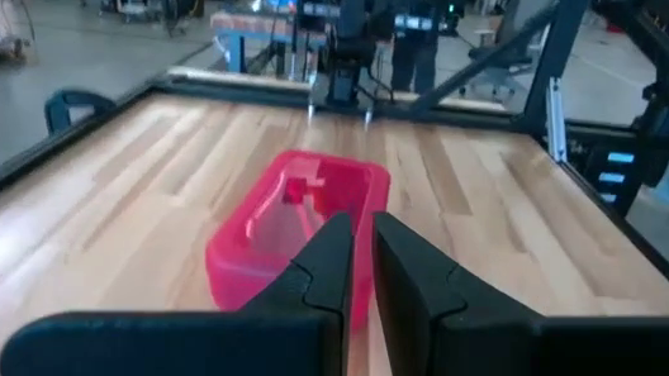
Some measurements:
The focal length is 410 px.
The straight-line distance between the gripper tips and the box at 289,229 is 0.32 metres.
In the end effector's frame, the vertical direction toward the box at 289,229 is down.
